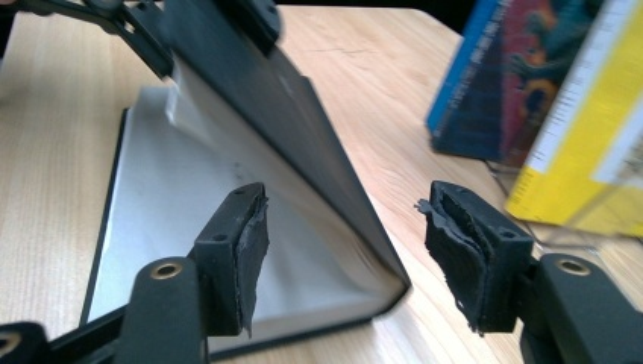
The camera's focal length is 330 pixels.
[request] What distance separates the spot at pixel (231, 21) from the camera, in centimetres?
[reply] Approx. 14.0 centimetres.
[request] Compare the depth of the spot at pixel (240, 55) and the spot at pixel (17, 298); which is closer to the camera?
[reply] The spot at pixel (240, 55).
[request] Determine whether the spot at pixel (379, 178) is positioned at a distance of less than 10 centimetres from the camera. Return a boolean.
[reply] False
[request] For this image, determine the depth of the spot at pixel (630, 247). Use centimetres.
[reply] Approx. 26.0 centimetres.
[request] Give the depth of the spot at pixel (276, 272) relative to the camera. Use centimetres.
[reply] Approx. 18.4 centimetres.
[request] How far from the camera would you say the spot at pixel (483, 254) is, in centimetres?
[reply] Approx. 7.4 centimetres.
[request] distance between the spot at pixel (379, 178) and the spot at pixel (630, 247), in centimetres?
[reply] Approx. 20.5 centimetres.
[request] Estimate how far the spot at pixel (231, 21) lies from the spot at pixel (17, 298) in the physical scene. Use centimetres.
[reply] Approx. 16.9 centimetres.
